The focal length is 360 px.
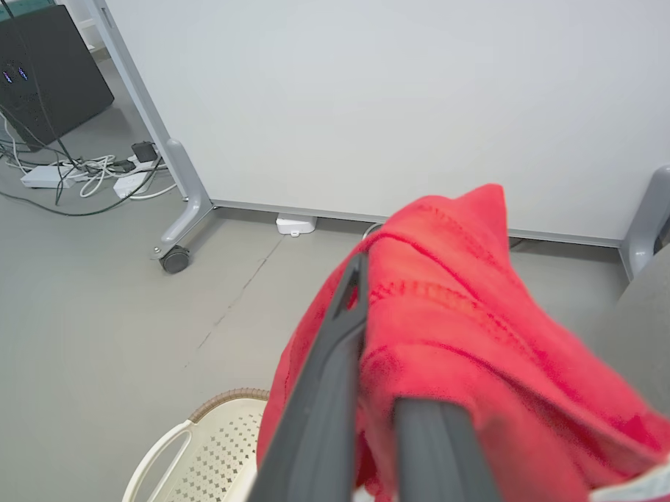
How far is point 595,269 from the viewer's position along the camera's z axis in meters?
0.65

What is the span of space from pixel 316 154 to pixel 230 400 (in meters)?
0.47

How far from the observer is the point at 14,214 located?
121.3cm

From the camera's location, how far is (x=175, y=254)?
85.1cm

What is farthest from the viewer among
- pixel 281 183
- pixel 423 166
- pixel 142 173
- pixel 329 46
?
pixel 142 173

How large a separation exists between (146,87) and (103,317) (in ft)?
1.60

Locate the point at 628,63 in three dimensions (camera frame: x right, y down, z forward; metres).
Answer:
(0.389, -0.251, 0.419)

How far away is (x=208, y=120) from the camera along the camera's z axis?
75.7 centimetres

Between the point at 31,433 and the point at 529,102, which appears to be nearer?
the point at 529,102

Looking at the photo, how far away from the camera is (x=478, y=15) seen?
1.486 ft

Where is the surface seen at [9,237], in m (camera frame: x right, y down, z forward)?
(-0.948, -0.041, 1.120)

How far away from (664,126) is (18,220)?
162.2 centimetres

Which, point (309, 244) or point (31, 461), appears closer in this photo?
point (31, 461)

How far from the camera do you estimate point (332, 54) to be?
565mm

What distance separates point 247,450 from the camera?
513 mm

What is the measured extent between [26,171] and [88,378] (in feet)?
3.68

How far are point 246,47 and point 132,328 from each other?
23.06 inches

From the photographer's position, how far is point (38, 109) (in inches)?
59.05

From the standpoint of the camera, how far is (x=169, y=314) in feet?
2.56

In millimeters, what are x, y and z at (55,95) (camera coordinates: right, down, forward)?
(-1188, -661, 1606)

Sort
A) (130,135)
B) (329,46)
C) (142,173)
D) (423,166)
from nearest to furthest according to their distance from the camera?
1. (329,46)
2. (423,166)
3. (142,173)
4. (130,135)

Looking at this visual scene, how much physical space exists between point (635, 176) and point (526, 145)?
0.18 m

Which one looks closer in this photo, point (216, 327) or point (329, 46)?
point (329, 46)
